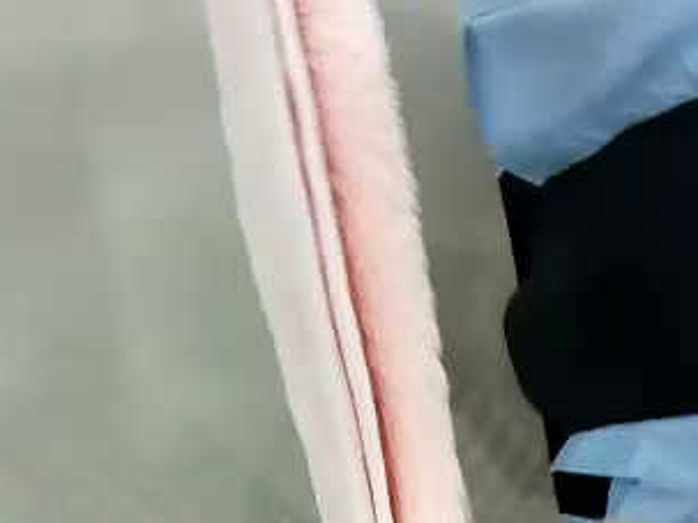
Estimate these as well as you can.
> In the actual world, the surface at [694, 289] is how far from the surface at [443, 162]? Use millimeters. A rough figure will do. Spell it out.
Two hundred sixty-two millimetres
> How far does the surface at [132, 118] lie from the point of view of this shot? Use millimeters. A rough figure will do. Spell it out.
Six hundred sixty millimetres
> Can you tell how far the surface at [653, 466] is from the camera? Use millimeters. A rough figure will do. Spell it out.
Five hundred thirty-six millimetres
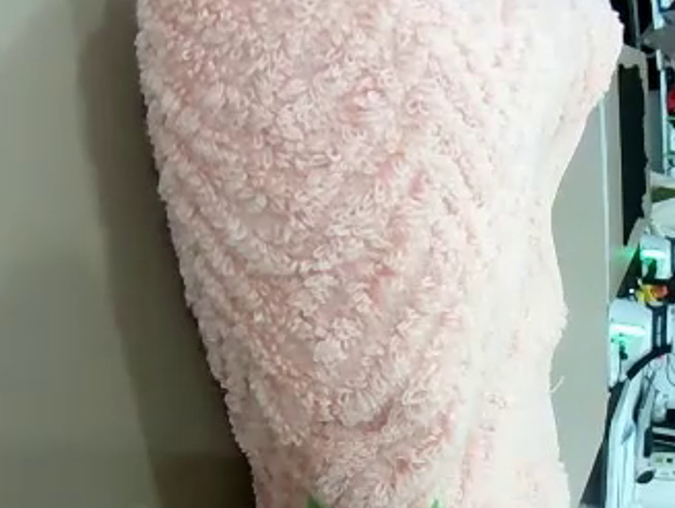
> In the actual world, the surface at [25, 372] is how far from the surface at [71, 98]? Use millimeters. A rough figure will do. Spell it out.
Fifty millimetres
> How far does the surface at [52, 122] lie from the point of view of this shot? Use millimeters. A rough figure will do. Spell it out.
One hundred twenty-six millimetres
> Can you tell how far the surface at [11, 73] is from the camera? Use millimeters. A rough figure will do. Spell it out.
One hundred eighteen millimetres
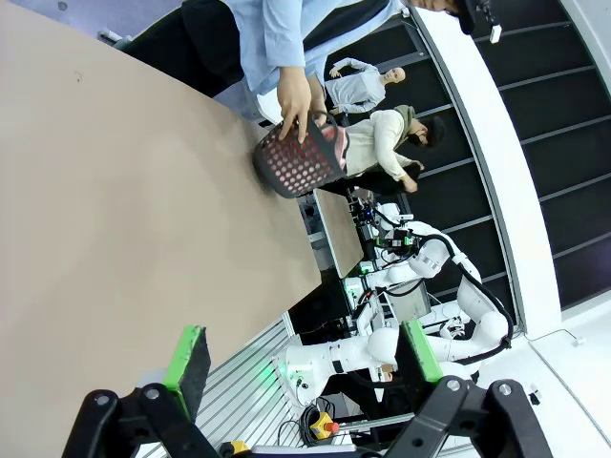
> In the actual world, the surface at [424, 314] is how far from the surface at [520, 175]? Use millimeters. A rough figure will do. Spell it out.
Two thousand seven hundred fifty-two millimetres
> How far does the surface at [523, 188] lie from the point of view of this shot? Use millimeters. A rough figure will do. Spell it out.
Four thousand one hundred seventy-eight millimetres
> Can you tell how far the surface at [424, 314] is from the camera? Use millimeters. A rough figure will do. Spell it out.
Three thousand twenty-two millimetres
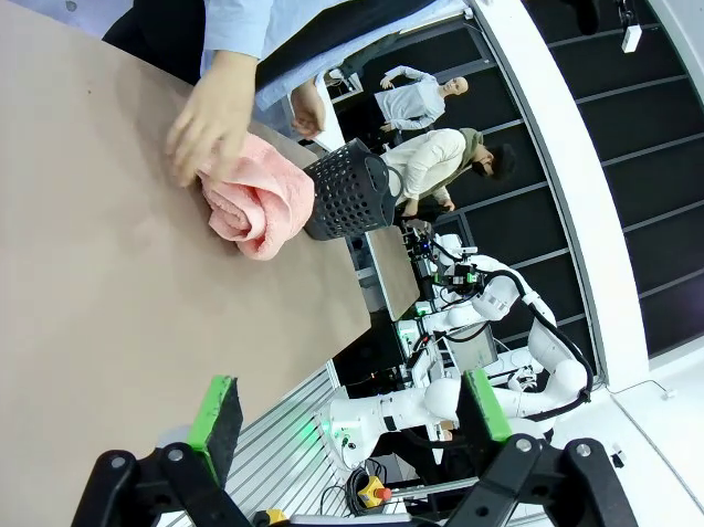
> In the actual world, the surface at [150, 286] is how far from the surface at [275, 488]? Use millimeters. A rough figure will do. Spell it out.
Five hundred sixty millimetres
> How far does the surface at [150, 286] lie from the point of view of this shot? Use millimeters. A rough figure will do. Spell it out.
Four hundred forty-seven millimetres
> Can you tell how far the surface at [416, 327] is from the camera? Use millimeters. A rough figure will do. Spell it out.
Two thousand two hundred thirty-five millimetres
